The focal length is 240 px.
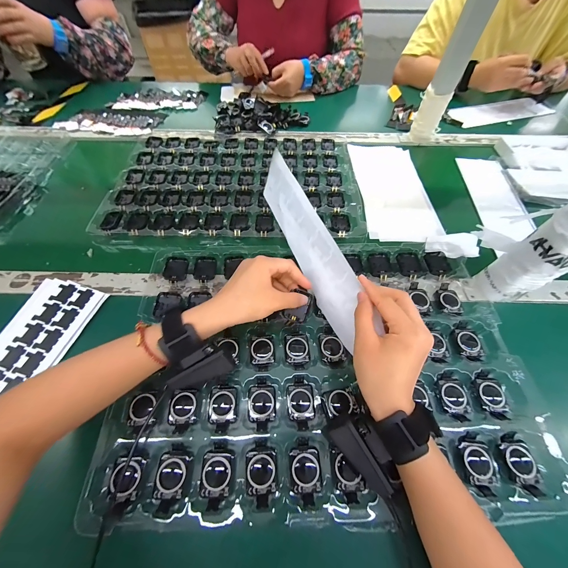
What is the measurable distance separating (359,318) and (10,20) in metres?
0.977

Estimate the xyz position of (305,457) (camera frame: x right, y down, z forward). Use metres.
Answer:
(0.023, 0.187, 0.260)

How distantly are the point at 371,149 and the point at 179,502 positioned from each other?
2.339 ft

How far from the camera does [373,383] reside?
0.220 metres

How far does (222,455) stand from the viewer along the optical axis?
0.848ft

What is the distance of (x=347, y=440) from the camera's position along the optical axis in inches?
9.32

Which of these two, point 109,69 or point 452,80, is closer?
point 452,80

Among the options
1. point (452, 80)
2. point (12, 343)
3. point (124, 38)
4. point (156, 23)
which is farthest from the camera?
point (156, 23)

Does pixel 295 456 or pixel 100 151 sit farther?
pixel 100 151

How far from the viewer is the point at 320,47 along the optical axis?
27.65 inches

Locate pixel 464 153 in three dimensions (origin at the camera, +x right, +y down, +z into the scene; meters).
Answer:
(0.531, -0.384, 0.707)

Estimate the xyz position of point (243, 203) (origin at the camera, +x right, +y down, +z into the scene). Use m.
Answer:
(-0.078, -0.155, 0.465)

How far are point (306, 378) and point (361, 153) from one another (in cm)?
52.7

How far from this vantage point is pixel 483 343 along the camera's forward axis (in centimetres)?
32.5

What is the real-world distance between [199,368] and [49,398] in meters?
0.119

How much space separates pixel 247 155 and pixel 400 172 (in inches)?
13.56

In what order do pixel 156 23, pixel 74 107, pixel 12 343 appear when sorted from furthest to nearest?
pixel 156 23 → pixel 74 107 → pixel 12 343

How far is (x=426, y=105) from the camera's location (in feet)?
1.758

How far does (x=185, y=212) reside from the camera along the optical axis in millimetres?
451

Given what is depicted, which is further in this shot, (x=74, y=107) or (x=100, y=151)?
(x=100, y=151)

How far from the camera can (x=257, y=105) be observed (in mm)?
628

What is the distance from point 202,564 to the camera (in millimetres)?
240

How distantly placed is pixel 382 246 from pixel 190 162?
447mm
